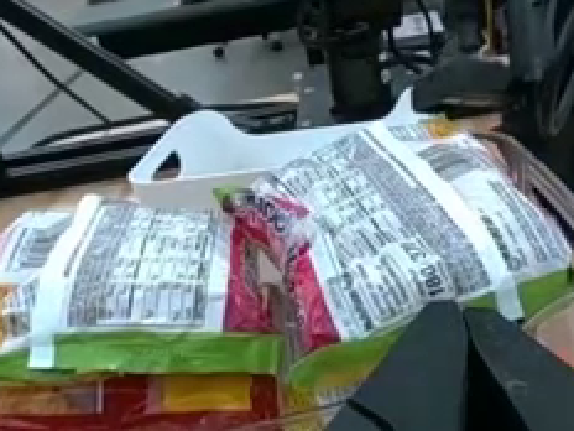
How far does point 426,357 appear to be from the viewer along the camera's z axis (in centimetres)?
8.4

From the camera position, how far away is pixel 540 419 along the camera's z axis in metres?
0.069

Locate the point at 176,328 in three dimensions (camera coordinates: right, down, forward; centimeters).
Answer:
(-3.4, 3.5, 26.1)

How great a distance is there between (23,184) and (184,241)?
53.8cm

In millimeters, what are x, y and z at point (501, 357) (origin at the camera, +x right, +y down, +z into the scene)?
(23, 15, 84)

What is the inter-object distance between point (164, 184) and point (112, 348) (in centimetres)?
26.4

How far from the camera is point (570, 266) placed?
267mm

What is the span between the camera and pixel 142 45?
120.2 centimetres

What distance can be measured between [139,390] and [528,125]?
27.4 centimetres

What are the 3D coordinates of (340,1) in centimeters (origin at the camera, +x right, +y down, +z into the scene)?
(4.6, -17.8, 66.5)

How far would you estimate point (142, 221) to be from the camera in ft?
1.014

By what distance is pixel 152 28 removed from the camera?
3.910ft

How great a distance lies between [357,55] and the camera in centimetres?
70.5

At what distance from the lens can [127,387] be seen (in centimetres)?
26.4

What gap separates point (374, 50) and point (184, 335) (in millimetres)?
495

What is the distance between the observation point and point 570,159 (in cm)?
44.2
